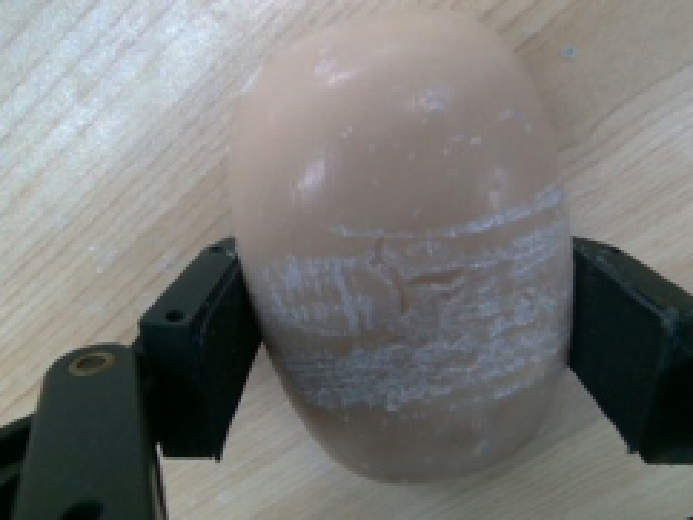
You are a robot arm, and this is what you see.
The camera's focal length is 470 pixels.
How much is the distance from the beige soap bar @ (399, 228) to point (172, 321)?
Approximately 3.4 centimeters.
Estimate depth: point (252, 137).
I'd say 6.9 centimeters.
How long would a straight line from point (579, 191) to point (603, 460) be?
Looks like 7.6 centimeters.
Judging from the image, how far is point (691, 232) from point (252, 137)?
Roughly 9.7 centimeters in a straight line.
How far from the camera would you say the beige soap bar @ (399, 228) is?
It's 6.5 centimeters away.
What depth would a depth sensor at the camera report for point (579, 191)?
Its depth is about 9.9 centimeters.
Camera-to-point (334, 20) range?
The depth is 8.7 centimeters.
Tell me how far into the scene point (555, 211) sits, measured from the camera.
Close to 7.0 centimeters.
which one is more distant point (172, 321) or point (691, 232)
I think point (691, 232).
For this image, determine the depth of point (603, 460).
12.4 centimeters from the camera.
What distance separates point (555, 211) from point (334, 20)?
Roughly 5.3 centimeters in a straight line.
